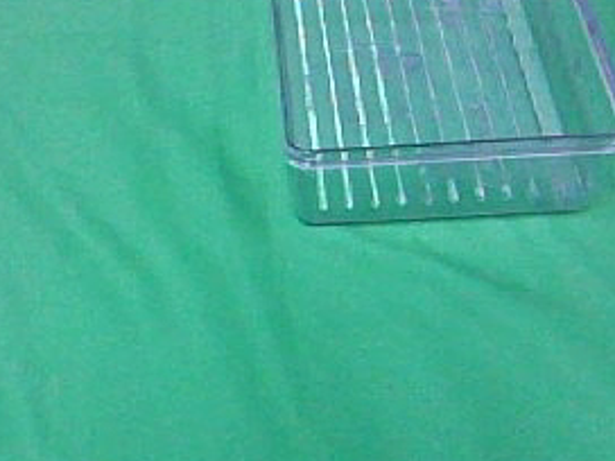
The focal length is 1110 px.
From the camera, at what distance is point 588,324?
1.428 ft

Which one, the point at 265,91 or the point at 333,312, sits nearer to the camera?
the point at 333,312

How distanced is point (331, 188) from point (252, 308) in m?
0.06

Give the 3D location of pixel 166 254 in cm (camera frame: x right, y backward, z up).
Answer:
(-5.7, -45.0, -1.0)

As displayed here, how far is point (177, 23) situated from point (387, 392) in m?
0.22

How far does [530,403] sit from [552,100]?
15.5 cm

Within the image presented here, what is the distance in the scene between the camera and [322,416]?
0.41 m

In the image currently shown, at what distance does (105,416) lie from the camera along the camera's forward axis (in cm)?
40.3

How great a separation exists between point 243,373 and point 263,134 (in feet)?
0.40

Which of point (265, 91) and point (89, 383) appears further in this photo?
point (265, 91)

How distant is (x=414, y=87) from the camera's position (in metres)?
0.51

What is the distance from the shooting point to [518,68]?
0.52 m

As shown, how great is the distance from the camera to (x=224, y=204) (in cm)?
46.6

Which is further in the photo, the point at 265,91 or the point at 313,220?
the point at 265,91

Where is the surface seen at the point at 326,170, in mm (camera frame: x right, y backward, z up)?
(8, -450, 24)

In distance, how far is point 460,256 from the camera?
17.85 inches

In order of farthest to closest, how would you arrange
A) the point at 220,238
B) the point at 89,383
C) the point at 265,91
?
1. the point at 265,91
2. the point at 220,238
3. the point at 89,383

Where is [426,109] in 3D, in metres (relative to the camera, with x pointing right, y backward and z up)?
(0.053, -0.502, 0.054)

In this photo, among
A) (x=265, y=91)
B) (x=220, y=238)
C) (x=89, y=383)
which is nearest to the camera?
(x=89, y=383)

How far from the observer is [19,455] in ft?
1.29

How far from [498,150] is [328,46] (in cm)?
12.4

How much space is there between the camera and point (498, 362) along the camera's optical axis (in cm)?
42.3

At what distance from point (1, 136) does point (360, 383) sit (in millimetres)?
198
